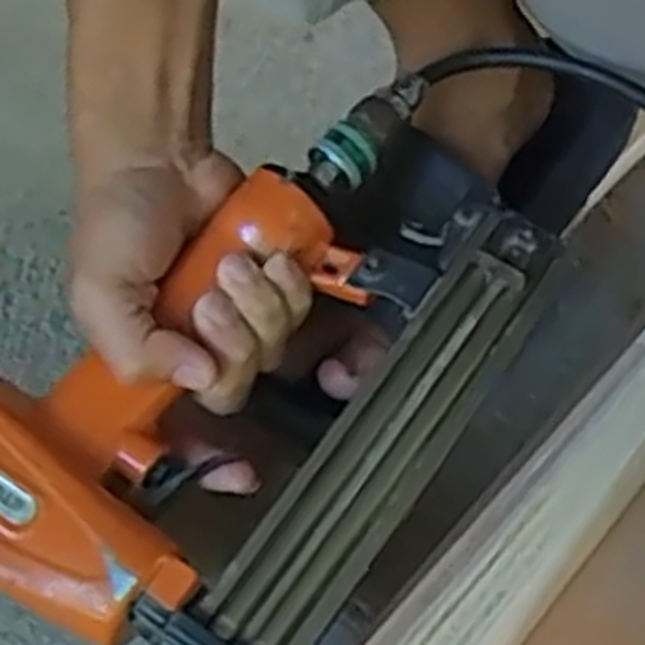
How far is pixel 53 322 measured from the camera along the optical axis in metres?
0.551

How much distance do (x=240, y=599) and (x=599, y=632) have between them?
144 mm

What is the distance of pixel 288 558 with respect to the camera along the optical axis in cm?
40.2

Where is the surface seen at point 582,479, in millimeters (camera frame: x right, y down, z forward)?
(96, 58, 419)

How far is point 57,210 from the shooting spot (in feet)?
1.992

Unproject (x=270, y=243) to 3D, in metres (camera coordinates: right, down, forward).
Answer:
(-0.021, -0.031, 0.447)

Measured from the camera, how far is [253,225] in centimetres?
44.8

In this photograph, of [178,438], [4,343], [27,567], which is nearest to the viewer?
[27,567]

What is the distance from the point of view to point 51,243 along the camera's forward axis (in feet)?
1.933

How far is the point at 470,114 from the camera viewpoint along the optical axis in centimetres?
53.2

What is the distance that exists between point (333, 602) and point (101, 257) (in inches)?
5.84

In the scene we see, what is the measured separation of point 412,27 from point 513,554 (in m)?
0.236

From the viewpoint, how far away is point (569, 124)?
575 mm

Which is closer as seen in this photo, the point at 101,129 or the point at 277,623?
the point at 277,623

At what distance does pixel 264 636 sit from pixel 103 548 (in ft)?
0.205

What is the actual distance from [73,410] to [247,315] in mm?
73

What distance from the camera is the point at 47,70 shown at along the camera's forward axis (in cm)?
68.5

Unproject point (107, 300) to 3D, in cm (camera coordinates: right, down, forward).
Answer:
(-7.7, -0.8, 40.8)

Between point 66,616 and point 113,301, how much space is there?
10.9cm

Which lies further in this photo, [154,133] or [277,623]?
[154,133]

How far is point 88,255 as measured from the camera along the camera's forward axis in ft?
1.358

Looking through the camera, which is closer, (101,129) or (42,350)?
(101,129)

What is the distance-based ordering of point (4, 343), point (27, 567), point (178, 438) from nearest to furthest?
point (27, 567) → point (178, 438) → point (4, 343)
